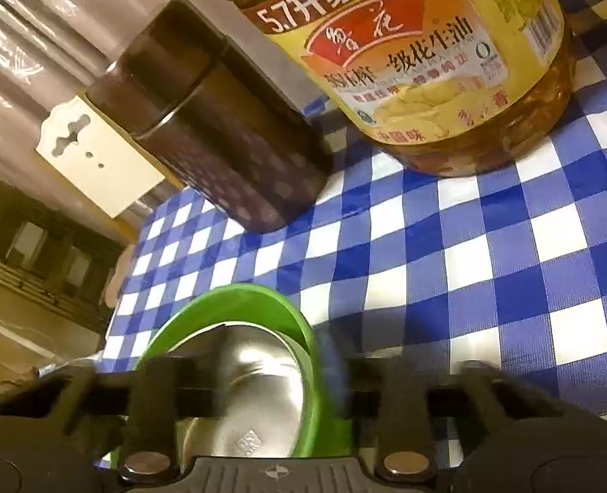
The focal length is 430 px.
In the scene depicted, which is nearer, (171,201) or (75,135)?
(171,201)

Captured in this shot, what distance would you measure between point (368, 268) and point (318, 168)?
0.377 ft

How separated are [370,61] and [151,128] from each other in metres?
0.178

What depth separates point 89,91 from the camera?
28.6cm

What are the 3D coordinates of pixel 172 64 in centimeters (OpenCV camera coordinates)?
(-8.9, -12.5, 27.6)

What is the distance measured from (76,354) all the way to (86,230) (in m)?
0.658

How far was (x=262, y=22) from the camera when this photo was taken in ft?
0.706

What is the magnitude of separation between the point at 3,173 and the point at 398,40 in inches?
86.34

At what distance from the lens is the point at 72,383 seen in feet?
0.258

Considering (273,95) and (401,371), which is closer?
(401,371)

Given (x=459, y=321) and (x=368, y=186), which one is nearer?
(x=459, y=321)

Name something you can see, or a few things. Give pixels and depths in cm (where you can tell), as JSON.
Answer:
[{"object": "steel bowl", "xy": [259, 388]}, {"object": "green plastic bowl", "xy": [230, 300], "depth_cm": 21.7}]

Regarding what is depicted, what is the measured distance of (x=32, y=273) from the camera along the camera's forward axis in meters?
1.831

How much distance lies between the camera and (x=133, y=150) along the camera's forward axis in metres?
1.219

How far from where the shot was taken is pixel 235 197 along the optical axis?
1.194ft

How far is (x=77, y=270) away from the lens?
80.82 inches

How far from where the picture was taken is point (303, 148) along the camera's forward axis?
35.8 centimetres

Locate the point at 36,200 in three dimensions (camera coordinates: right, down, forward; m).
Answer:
(-1.338, -0.224, 1.921)
